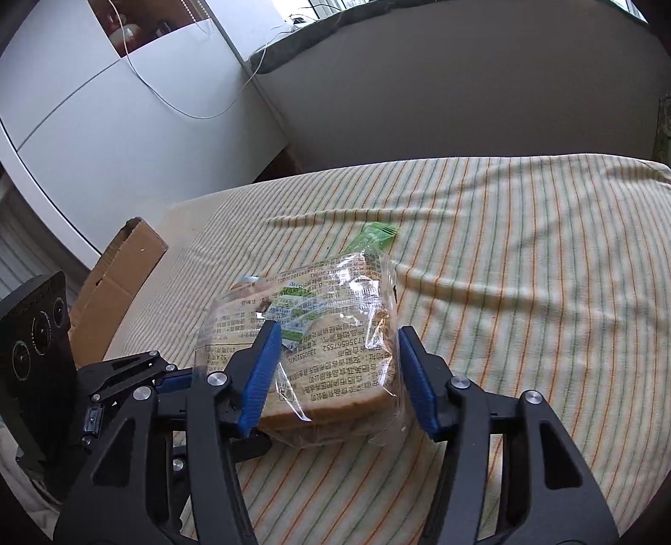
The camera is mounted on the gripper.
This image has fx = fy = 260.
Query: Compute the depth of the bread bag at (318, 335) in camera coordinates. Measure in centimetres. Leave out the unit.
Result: 10.9
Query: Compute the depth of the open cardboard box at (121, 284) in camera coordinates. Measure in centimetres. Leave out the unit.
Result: 28.4
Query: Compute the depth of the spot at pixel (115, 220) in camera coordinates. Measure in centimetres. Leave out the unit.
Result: 39.9
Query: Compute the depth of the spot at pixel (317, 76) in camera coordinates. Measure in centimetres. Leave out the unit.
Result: 53.3
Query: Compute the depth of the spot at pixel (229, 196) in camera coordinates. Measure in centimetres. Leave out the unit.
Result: 34.4
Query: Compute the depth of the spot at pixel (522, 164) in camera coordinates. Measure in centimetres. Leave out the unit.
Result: 15.8
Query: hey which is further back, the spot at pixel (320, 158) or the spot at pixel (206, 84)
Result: spot at pixel (320, 158)
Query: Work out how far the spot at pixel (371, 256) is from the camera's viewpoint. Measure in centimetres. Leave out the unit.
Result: 14.4
